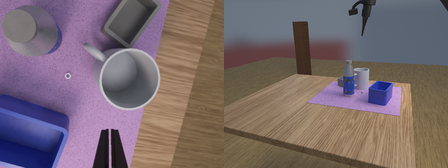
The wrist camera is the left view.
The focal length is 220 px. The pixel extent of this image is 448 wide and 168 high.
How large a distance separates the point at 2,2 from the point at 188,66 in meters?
0.36

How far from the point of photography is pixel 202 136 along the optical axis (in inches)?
52.97

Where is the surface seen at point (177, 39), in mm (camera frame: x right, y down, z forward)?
(129, -86, 427)

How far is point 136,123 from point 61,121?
154 mm

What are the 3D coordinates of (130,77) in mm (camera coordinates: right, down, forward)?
(35, -12, 417)

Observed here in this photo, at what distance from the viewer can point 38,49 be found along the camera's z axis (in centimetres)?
24.5

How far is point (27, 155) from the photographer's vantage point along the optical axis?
0.38m

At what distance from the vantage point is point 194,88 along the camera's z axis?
4.213 ft

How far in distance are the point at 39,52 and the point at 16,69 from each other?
153 millimetres

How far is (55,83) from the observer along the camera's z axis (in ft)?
1.31

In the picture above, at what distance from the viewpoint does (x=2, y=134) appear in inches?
15.48

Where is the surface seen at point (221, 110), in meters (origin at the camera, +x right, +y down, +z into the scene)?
(0.666, 0.159, 1.339)

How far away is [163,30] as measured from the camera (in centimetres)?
42.0

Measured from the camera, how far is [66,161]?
1.397 feet

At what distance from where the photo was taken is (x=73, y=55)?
396 mm
